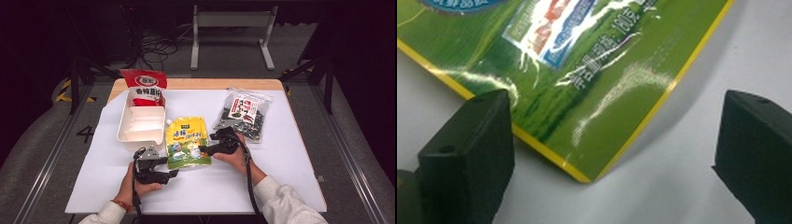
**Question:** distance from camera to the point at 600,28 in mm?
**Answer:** ~112 mm

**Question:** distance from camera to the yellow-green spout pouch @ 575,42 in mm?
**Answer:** ~109 mm

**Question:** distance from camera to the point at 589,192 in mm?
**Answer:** ~106 mm

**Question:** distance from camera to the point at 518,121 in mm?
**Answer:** ~102 mm

